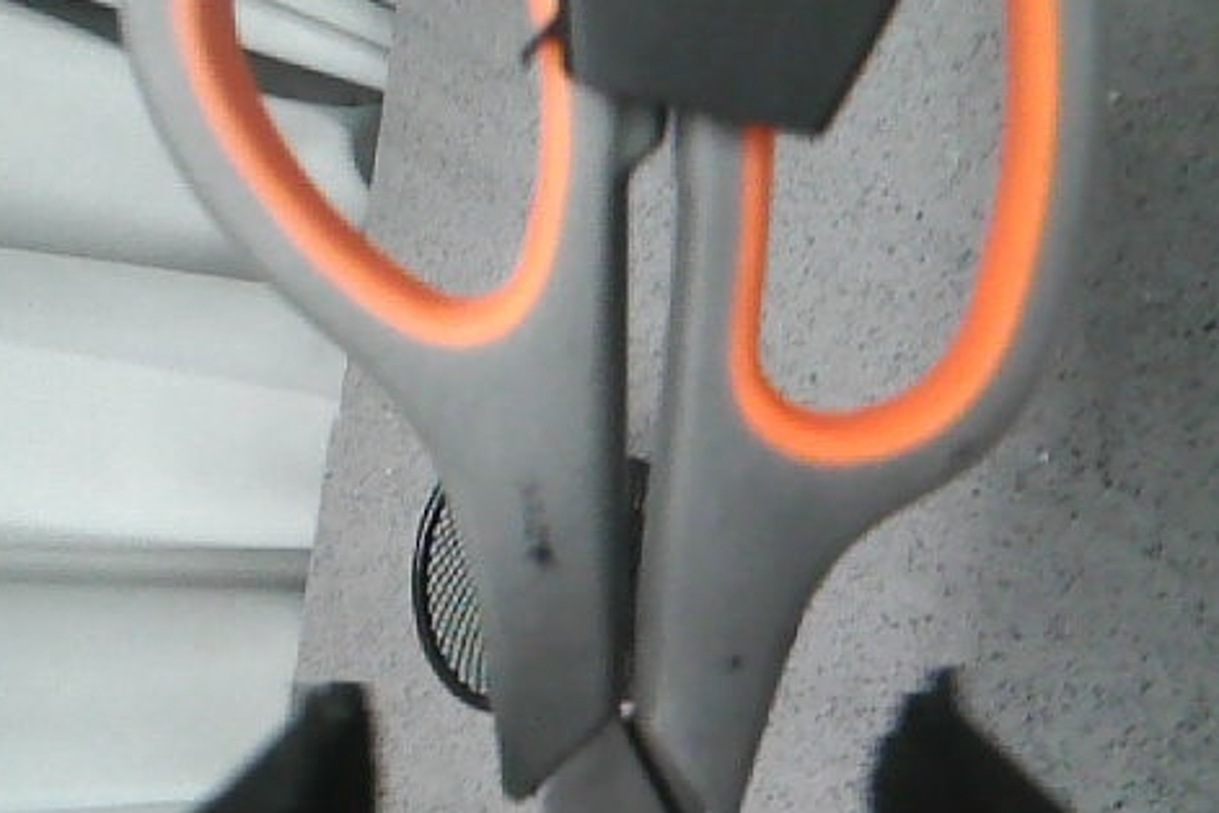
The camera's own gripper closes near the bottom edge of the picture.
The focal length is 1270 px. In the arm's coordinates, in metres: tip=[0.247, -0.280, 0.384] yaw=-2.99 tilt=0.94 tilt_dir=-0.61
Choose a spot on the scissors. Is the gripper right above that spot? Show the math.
Scissors: pixel (606, 366)
Going straight down, the gripper lands at: (626, 780)
Offset right in the image ≈ 0.020 m
Offset up in the image ≈ 0.030 m
Image right, in the arm's axes = (cos(yaw), sin(yaw)) = (cos(-2.99), sin(-2.99)) = (-0.989, -0.151)
Image up, in the arm's axes = (-sin(yaw), cos(yaw)) = (0.151, -0.989)
Move = offset right × image right + offset up × image up = 0.020 × (-0.989, -0.151) + 0.030 × (0.151, -0.989) = (-0.015, -0.033) m
Goal = tip + move = (0.247, -0.280) + (-0.015, -0.033) = (0.232, -0.313) m
Distance to move = √((-0.015)² + (-0.033)²) = 0.036 m
Lined up (within 0.02 m)? 0.036 ≥ 0.02, so no
